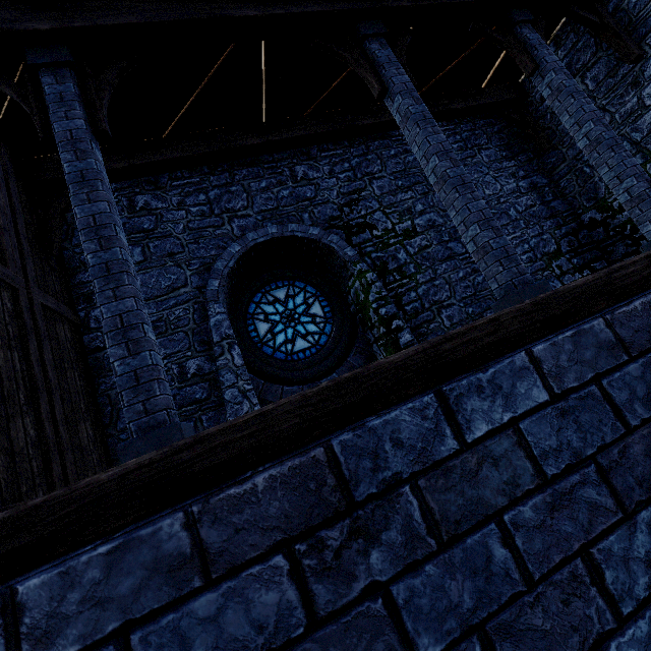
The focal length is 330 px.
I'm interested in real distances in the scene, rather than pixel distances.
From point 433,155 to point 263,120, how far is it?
4.07m

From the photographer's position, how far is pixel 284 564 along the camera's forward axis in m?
0.79

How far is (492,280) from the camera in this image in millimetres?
4488

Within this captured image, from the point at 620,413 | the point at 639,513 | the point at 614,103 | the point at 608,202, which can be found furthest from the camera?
the point at 608,202

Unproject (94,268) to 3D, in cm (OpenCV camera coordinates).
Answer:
(-241, -60, 339)

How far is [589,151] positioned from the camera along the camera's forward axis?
5.79 meters

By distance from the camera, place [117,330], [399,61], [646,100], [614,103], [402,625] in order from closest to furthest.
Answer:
[402,625] → [117,330] → [399,61] → [646,100] → [614,103]

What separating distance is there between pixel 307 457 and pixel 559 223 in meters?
10.4

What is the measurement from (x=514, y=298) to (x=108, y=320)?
4.69 m

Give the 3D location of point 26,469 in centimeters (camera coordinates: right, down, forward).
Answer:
(-313, 151, 341)

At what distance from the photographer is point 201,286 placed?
641cm

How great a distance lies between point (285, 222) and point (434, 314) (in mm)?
3859

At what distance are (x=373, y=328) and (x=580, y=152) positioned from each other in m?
7.02

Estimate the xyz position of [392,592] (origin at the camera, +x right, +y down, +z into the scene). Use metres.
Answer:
(0.17, 0.67, 0.81)

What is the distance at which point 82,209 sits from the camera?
3.56 metres

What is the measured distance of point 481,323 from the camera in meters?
1.20

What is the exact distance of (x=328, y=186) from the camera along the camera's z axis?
7.70 meters

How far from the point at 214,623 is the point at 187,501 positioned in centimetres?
26

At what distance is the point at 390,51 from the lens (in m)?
5.30

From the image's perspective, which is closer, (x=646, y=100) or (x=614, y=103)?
(x=646, y=100)

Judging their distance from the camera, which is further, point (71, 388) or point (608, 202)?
point (608, 202)

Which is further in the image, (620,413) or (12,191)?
(12,191)

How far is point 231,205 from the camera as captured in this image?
279 inches
